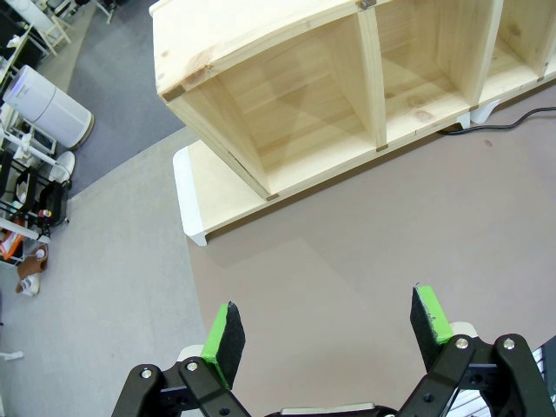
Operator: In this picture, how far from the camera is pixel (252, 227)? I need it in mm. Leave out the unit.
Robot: 566
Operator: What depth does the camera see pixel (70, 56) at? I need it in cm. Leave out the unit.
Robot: 307.1
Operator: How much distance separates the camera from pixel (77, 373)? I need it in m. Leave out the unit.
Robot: 1.527
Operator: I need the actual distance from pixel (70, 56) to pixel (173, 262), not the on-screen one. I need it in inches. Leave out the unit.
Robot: 136.7
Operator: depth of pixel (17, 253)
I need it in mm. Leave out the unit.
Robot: 2030
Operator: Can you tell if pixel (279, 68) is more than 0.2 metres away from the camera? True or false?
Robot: true
